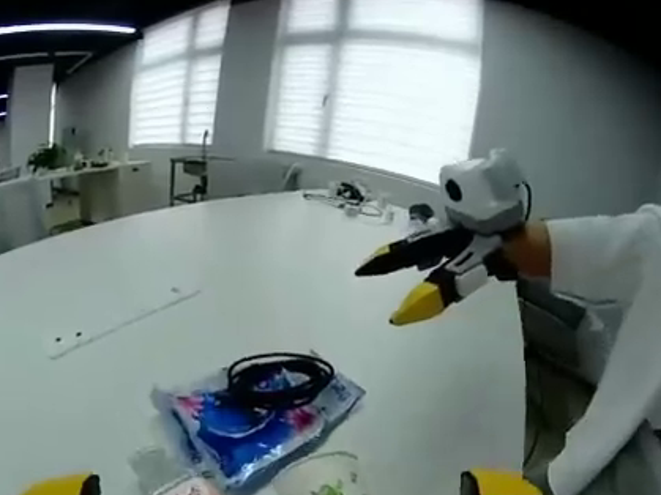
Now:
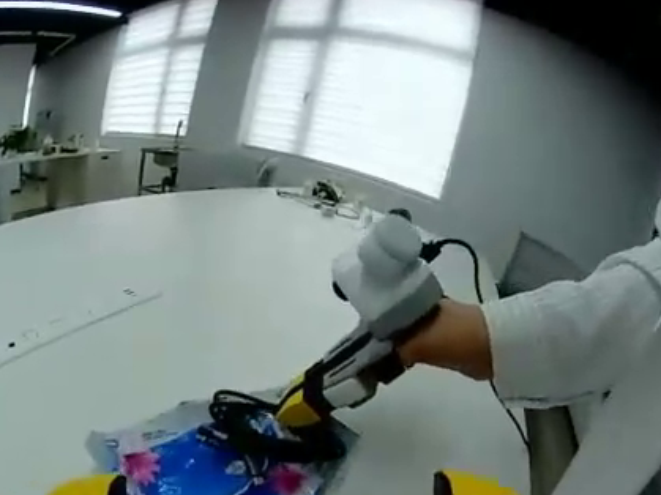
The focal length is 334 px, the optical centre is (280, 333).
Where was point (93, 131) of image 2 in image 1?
[121, 145]
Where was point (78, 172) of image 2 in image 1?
[109, 185]
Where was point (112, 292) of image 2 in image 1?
[159, 291]
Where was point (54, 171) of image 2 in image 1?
[85, 185]
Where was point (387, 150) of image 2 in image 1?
[407, 147]
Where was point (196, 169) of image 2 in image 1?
[225, 176]
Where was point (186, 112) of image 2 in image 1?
[211, 122]
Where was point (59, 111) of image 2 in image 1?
[84, 127]
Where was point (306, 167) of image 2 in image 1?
[331, 169]
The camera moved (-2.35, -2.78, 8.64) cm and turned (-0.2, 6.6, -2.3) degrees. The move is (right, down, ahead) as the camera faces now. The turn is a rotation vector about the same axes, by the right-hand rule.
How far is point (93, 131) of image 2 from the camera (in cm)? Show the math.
In image 1: (121, 145)
Lens distortion: too large to triangulate
Depth ≈ 339.3 cm
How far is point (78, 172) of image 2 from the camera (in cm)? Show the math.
In image 1: (109, 185)
Lens distortion: too large to triangulate
Depth ≈ 258.2 cm
